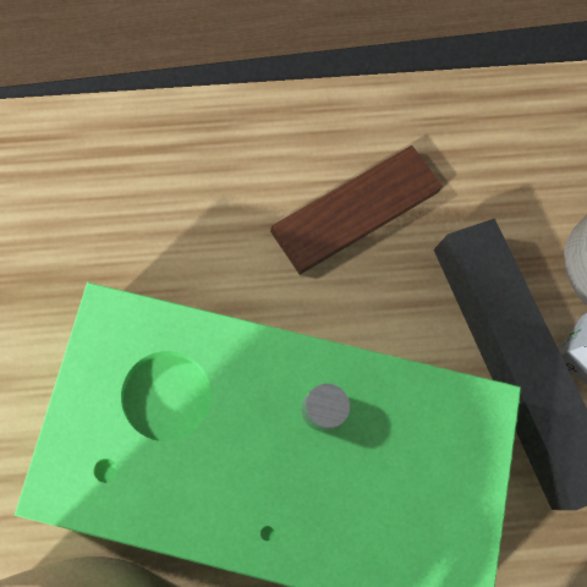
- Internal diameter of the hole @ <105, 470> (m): 0.008
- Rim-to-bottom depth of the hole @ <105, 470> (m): 0.004
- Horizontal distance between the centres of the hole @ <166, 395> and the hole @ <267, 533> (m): 0.058
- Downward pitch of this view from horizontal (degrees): 73
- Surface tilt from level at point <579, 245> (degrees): 90
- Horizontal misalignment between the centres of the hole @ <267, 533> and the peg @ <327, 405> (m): 0.046
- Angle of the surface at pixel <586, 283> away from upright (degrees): 0
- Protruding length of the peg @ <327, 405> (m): 0.013
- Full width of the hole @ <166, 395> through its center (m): 0.032
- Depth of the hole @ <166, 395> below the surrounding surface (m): 0.008
